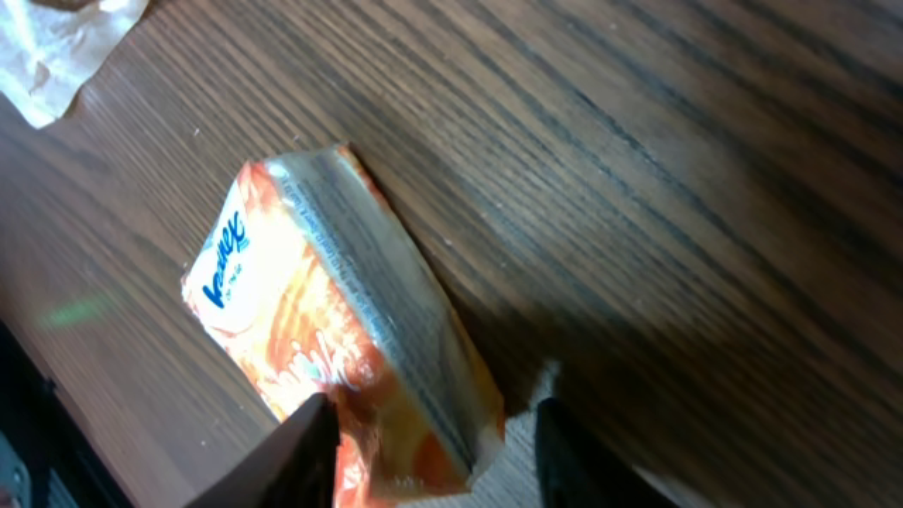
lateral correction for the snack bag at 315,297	Left.
